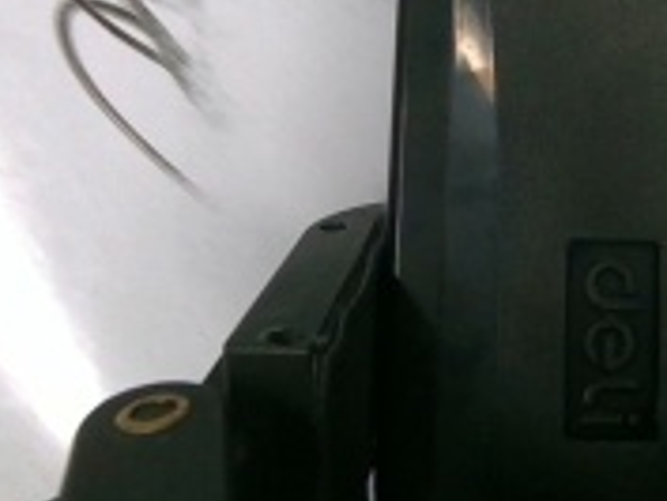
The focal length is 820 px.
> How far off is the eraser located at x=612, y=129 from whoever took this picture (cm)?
7.6
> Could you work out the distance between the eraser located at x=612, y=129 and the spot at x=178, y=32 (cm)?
7.0
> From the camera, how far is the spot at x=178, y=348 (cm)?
11.9
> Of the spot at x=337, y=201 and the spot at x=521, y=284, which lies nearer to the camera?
spot at x=521, y=284
